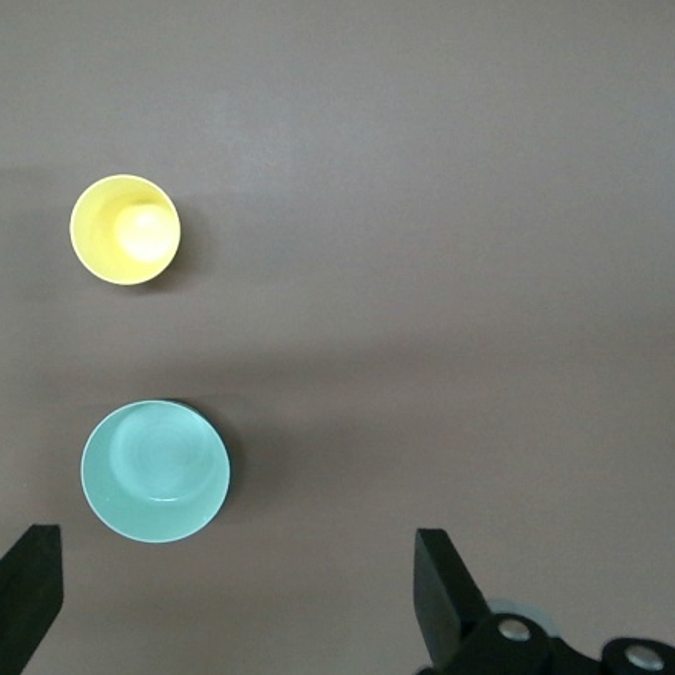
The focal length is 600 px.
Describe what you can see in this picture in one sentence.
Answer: A yellow cup-like container and a turquoise bowl sit on a plain grey surface, with the black fingers of my gripper showing at the bottom edge.
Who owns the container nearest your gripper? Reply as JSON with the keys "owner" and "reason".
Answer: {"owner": null, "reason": "I can't tell who owns it from a photo."}
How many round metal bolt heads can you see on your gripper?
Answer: I can see two round metal bolt heads.
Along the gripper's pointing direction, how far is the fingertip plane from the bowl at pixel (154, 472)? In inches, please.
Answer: approximately 14 inches
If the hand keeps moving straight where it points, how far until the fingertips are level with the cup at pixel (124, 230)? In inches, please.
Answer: approximately 13 inches
